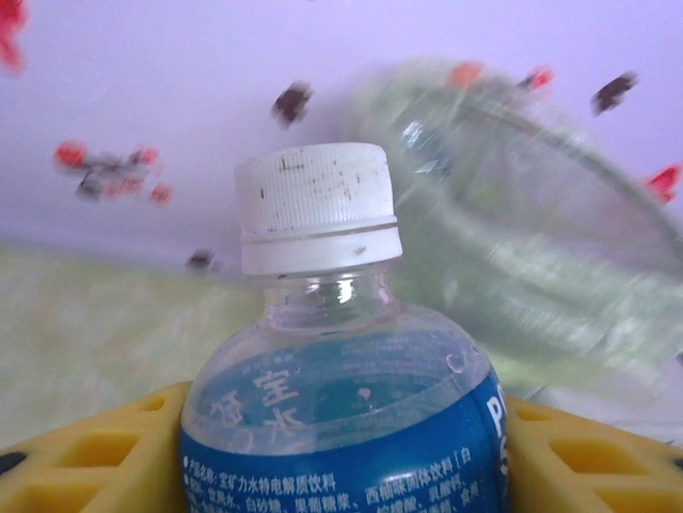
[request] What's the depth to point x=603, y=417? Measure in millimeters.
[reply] The camera is 415 mm from point x=603, y=417.
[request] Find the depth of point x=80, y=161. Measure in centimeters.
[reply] About 43 cm from the camera.
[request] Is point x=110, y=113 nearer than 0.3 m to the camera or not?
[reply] no
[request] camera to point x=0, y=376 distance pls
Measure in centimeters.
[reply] The depth is 35 cm.
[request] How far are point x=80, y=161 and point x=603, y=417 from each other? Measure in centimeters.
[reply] Around 59 cm.
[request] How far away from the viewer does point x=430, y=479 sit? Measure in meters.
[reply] I'd say 0.06 m.
